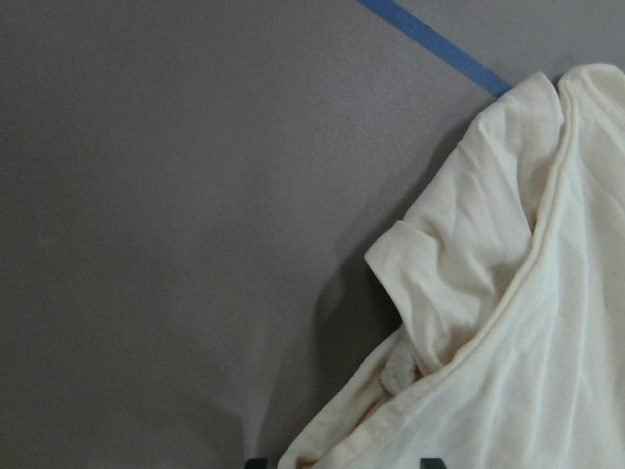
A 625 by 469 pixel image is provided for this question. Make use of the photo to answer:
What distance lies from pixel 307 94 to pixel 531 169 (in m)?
0.107

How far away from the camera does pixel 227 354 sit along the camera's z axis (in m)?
0.155

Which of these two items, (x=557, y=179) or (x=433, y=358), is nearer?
(x=433, y=358)

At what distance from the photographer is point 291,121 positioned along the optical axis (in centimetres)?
16.8

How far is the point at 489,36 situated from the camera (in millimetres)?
207

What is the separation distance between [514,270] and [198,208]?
127mm

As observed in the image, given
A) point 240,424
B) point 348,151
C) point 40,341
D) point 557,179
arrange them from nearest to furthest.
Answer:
1. point 40,341
2. point 240,424
3. point 348,151
4. point 557,179

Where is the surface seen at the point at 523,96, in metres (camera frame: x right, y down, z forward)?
(0.093, -0.062, 0.201)

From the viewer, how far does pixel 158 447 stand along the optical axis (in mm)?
144

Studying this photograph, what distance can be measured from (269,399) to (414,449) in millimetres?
56

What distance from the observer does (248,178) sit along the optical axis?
6.31 inches

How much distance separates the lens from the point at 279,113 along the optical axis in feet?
0.545

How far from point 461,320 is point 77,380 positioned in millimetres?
134

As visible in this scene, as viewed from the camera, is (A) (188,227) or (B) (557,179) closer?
(A) (188,227)

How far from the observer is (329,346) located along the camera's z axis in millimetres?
170

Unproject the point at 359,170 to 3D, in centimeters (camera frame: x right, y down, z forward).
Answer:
(1.8, -2.6, 17.8)

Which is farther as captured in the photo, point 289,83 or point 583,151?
point 583,151

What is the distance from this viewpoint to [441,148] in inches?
7.69

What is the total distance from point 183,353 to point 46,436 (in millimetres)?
44

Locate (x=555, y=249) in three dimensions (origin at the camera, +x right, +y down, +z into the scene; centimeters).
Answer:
(10.6, 0.5, 19.8)

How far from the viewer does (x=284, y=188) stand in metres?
0.165

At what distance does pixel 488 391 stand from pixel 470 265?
0.049 m

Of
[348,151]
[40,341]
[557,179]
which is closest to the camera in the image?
[40,341]
